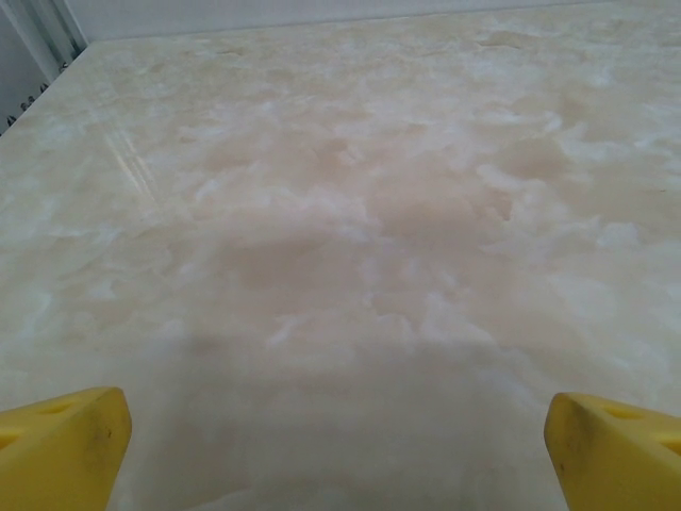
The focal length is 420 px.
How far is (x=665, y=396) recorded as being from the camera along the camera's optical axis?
0.14m

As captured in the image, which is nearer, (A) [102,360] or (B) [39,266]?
(A) [102,360]

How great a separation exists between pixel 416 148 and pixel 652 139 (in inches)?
4.96

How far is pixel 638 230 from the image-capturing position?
185 millimetres

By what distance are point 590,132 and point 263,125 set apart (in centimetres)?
19.3

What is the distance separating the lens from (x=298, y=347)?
0.540 ft

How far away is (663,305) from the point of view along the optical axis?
0.16 m

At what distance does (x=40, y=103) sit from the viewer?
322 millimetres

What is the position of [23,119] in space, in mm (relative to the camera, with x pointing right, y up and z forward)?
(-230, 103, 307)

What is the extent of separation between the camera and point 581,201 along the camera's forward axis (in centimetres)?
20.0

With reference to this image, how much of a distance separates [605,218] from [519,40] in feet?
0.61

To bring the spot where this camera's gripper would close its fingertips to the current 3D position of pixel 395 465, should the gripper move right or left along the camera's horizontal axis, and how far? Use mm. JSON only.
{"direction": "right", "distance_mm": 19}

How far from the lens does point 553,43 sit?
0.30 meters

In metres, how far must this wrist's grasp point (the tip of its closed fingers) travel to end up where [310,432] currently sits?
0.06

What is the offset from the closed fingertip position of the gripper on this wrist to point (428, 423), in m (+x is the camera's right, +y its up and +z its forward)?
(0.031, -0.021, 0.048)

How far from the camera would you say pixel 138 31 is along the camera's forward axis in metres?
0.42

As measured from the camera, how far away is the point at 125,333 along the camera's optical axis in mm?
177

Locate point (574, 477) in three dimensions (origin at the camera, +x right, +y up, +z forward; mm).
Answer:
(49, -45, 85)

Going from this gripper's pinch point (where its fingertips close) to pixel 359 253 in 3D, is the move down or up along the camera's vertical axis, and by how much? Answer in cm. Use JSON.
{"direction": "up", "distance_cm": 3.7}

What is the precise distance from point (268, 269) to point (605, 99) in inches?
8.95

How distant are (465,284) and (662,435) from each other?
0.348 ft

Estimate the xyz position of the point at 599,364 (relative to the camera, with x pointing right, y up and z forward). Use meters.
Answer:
(0.095, -0.038, 0.148)

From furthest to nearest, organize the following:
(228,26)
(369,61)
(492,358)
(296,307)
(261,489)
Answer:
(228,26) > (369,61) > (296,307) > (492,358) > (261,489)

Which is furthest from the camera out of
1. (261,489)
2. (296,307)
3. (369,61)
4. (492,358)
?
(369,61)

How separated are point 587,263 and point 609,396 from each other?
5.9 cm

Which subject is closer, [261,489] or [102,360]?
[261,489]

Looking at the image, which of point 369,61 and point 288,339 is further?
point 369,61
